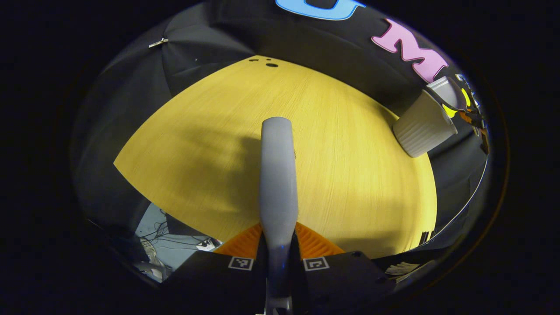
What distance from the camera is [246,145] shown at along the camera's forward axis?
0.237 m

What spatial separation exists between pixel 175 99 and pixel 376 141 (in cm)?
59.0

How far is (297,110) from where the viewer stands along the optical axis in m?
0.321

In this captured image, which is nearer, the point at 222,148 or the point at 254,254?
the point at 254,254

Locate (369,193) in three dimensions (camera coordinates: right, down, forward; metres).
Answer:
(0.188, 0.079, 0.241)

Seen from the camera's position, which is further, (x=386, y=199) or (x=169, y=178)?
(x=386, y=199)

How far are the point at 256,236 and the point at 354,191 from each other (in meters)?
0.210

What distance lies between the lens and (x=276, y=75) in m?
0.412

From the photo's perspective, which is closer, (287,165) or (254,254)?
(254,254)

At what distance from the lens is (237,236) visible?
102 mm

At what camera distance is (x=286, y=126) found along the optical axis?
0.148 meters

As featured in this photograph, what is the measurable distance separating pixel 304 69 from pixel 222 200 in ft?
2.110

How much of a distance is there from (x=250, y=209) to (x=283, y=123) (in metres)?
0.137

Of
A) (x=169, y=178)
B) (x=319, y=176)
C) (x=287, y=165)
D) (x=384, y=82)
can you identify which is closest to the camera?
(x=287, y=165)

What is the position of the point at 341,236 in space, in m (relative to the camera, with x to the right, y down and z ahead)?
(0.104, 0.146, 0.184)

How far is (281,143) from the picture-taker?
0.135m

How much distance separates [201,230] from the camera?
0.486 feet

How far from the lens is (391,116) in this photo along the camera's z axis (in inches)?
19.10

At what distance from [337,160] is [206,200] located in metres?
0.250

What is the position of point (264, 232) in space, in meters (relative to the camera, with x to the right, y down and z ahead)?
(-0.013, 0.070, 0.104)

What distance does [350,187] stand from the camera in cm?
23.9

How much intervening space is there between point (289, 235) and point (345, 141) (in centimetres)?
27.7

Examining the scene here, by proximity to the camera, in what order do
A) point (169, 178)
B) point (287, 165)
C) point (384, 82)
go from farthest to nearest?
1. point (384, 82)
2. point (169, 178)
3. point (287, 165)
